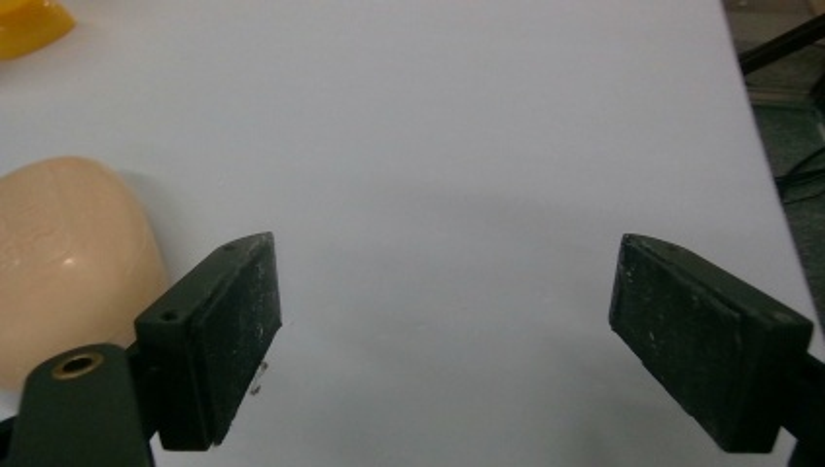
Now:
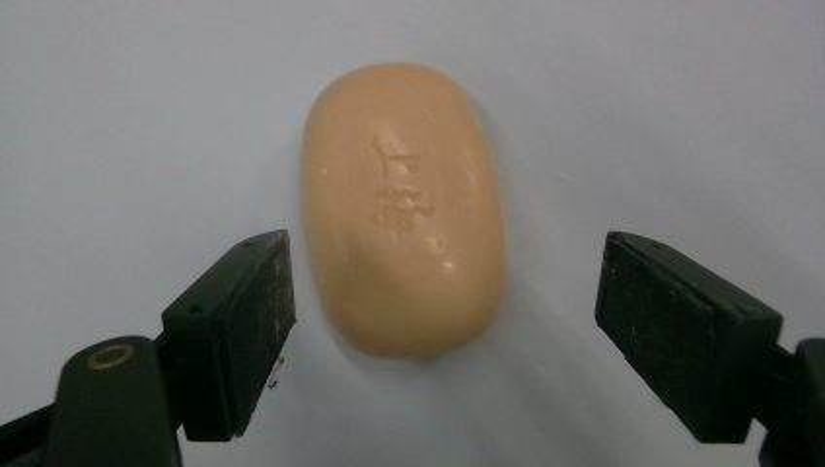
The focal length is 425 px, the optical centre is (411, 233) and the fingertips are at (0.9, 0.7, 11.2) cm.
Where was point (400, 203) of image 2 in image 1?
[22, 239]
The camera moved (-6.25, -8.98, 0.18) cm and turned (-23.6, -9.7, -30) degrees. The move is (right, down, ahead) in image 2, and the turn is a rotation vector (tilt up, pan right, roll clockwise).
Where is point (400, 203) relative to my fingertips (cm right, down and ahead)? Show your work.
Same point in image 1: (22, 239)
Lens distortion: small
Corrected for the turn = (22, 239) rotated by (23.6, 9.7, 30) degrees = (177, -121)
Shift in y = -121 - 203 = -324 px
Pixels from centre = -121 - 233 = -354 px
Depth = (focal length * move down - pixels from centre * move ahead) / shift = (425 * (-8.98) - (-354) * 0.18) / (-324) = (-3816.5 - (-63.72)) / (-324) = -3752.78 / (-324) = 11.6 cm
Right of the camera = (x - centre x) * depth / focal length = (400 - 411) * 11.6 / 425 = -0.3 cm
Down from the camera = (y - centre y) * depth / focal length = (203 - 233) * 11.6 / 425 = -0.8 cm
Offset = (right, down, depth) - fingertips = (-0.3, -0.8, 11.6) - (0.9, 0.7, 11.2) = (-1.2, -1.5, 0.4) cm
Would closing now pinch that exact spot? maybe
